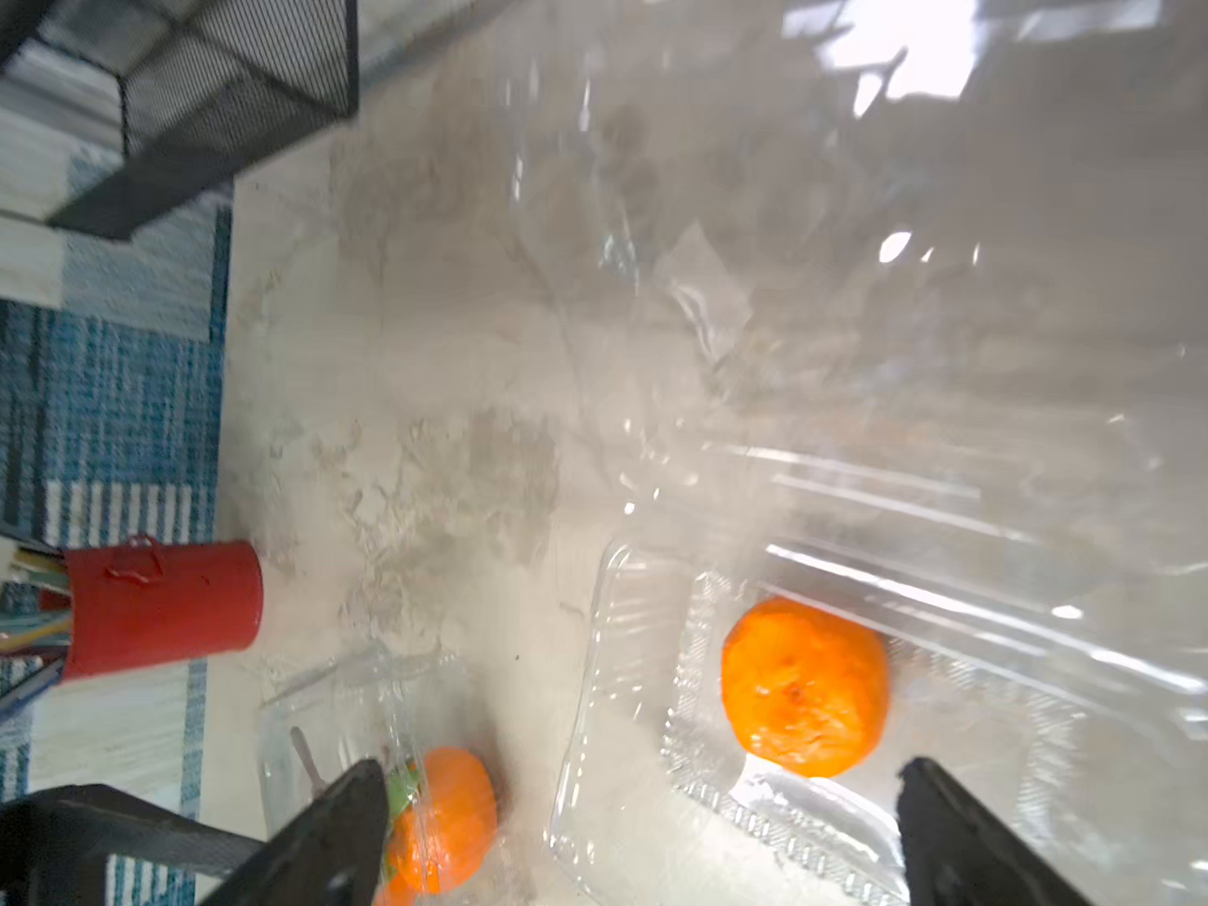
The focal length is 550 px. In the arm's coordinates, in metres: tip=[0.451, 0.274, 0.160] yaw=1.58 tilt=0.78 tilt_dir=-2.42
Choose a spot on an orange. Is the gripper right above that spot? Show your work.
Orange: pixel (807, 683)
Going straight down, the gripper lands at: (817, 678)
Gap right in the picture ≈ -0.003 m
Gap up in the picture ≈ -0.002 m
Picture right, in the arm's axes = (cos(yaw), sin(yaw)) = (cos(1.58), sin(1.58)) = (-0.009, 1.000)
Picture up, in the arm's axes = (-sin(yaw), cos(yaw)) = (-1.000, -0.009)
Move = gap right × picture right + gap up × picture up = -0.003 × (-0.009, 1.000) + (-0.002) × (-1.000, -0.009) = (0.002, -0.003) m
Goal = tip + move = (0.451, 0.274) + (0.002, -0.003) = (0.453, 0.271) m
Distance to move = √(0.002² + (-0.003)²) = 0.004 m
Lined up (within 0.02 m)? 0.004 < 0.02, so yes
